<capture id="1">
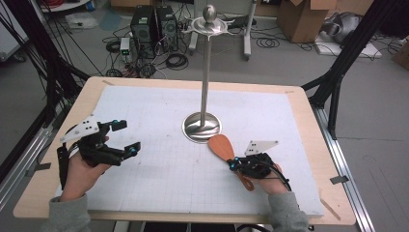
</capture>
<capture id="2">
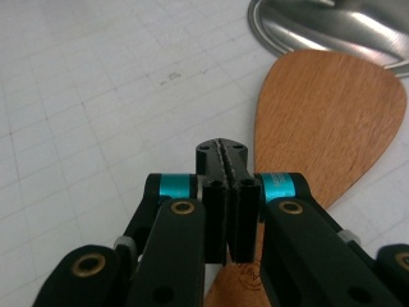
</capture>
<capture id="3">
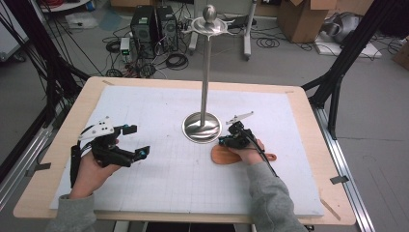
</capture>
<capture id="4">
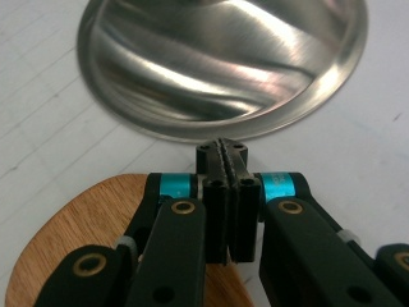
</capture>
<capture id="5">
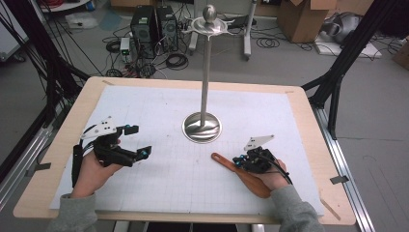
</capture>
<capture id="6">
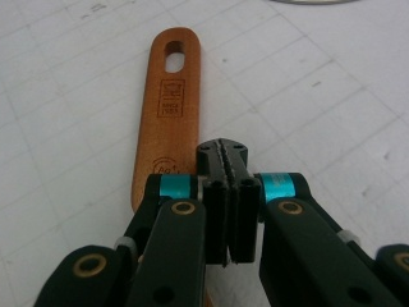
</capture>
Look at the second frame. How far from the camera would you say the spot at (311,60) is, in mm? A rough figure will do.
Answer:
175mm.
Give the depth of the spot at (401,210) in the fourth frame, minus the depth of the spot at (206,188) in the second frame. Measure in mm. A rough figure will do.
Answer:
27mm.
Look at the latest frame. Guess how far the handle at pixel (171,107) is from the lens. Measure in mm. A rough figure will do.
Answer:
120mm.
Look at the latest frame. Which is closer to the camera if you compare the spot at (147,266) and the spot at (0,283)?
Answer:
The spot at (147,266).
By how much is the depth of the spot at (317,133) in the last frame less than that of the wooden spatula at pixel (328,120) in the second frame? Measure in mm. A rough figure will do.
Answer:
30mm.
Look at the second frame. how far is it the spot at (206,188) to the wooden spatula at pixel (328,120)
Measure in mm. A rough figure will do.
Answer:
104mm.
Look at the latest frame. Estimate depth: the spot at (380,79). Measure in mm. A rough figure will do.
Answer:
130mm.
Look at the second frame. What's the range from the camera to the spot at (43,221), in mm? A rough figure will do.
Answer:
136mm.
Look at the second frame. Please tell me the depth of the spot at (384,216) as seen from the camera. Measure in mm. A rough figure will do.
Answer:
129mm.
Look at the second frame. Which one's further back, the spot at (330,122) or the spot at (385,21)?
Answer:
The spot at (385,21).
